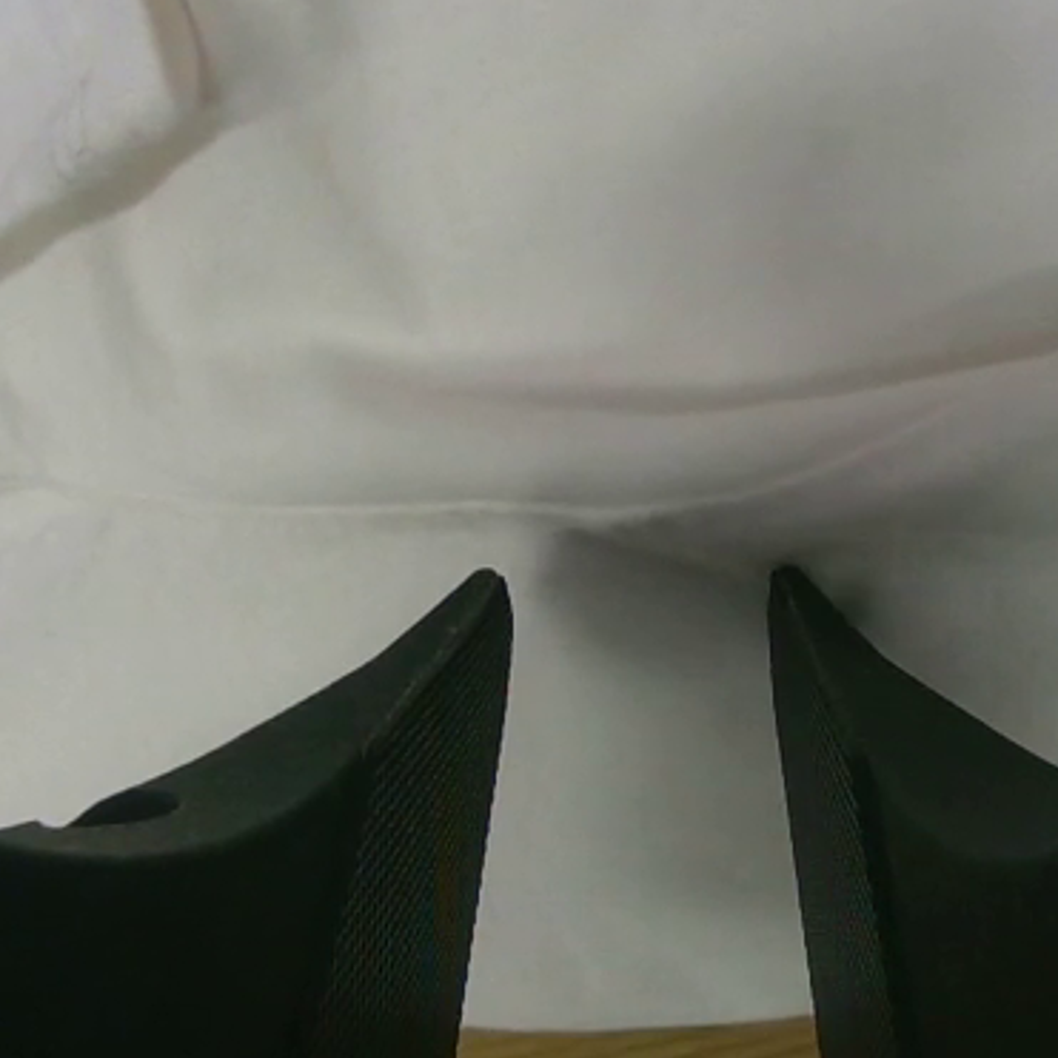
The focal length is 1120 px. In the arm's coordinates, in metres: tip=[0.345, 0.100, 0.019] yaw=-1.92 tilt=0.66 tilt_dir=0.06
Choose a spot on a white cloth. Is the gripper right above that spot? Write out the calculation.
White cloth: at (611, 186)
Where the gripper would land: (653, 578)
Error right in the image ≈ -0.004 m
Error up in the image ≈ 0.053 m
Image right, in the arm's axes = (cos(yaw), sin(yaw)) = (cos(-1.92), sin(-1.92)) = (-0.342, -0.940)
Image up, in the arm's axes = (-sin(yaw), cos(yaw)) = (0.940, -0.342)
Move = error right × image right + error up × image up = -0.004 × (-0.342, -0.940) + 0.053 × (0.940, -0.342) = (0.051, -0.014) m
New position = tip + move = (0.345, 0.100) + (0.051, -0.014) = (0.396, 0.086) m
Distance to move = √(0.051² + (-0.014)²) = 0.053 m
Lined up (within 0.02 m)? 0.053 ≥ 0.02, so no
